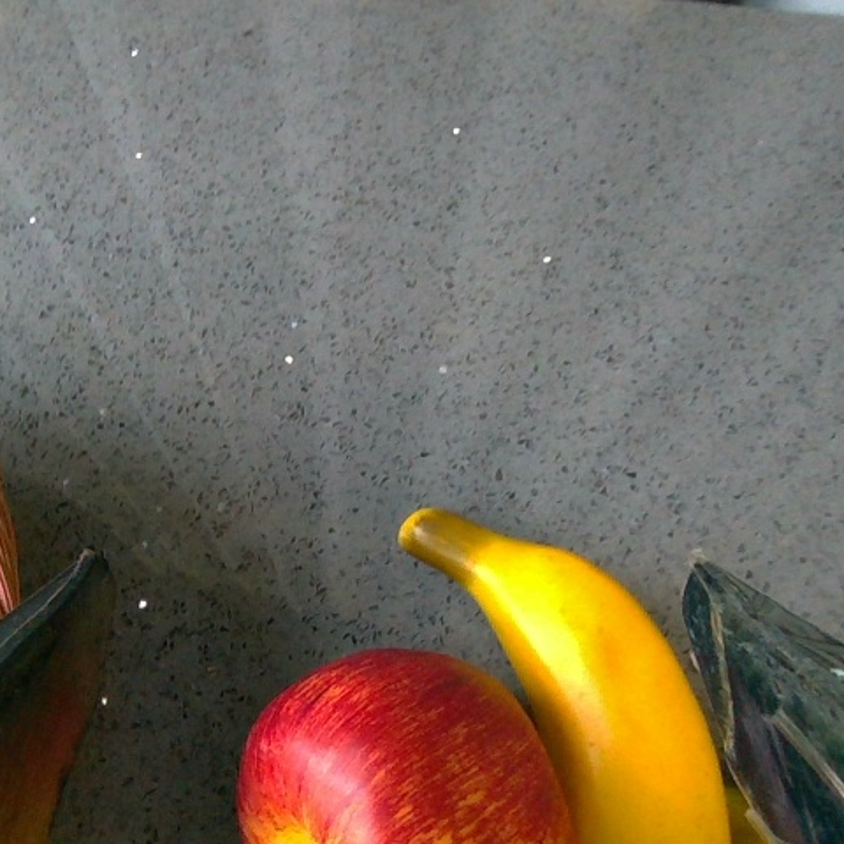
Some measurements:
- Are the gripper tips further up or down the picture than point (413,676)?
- In the picture, the gripper tips appear further up.
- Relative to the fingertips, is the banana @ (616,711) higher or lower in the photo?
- In the photo, the banana @ (616,711) appears lower than the fingertips.
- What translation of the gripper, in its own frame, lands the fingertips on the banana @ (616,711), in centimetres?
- 6.3 cm right, 7.8 cm down and 3.8 cm forward to reach the banana @ (616,711).
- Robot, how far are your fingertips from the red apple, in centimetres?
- roughly 5.4 cm
